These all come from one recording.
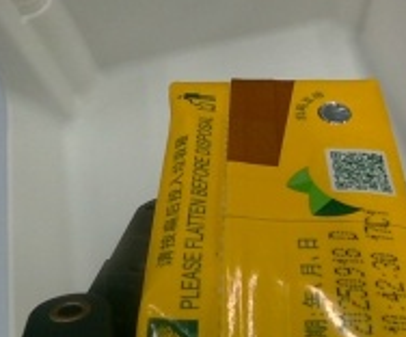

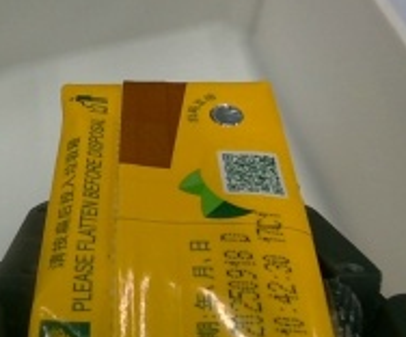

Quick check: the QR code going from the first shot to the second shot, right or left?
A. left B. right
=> A. left
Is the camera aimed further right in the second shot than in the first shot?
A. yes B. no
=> A. yes
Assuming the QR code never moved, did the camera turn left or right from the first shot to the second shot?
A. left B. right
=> B. right
